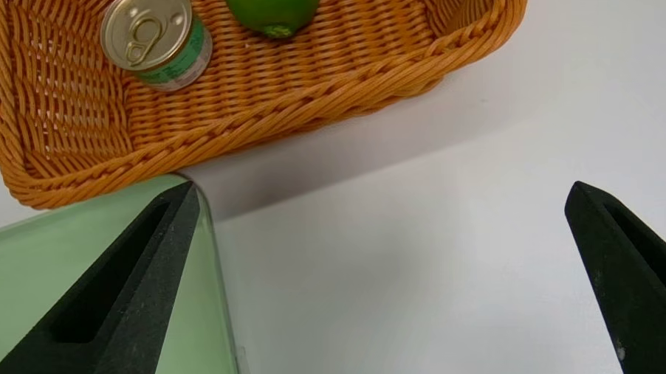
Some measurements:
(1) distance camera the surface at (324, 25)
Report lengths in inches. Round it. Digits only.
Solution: 13
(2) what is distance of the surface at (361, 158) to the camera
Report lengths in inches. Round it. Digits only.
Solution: 13
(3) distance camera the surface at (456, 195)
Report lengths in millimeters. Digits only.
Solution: 297
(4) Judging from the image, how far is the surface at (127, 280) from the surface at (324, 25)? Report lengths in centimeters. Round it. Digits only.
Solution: 29
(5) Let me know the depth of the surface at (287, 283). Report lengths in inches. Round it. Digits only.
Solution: 12
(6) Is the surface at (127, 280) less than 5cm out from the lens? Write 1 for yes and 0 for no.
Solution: 0
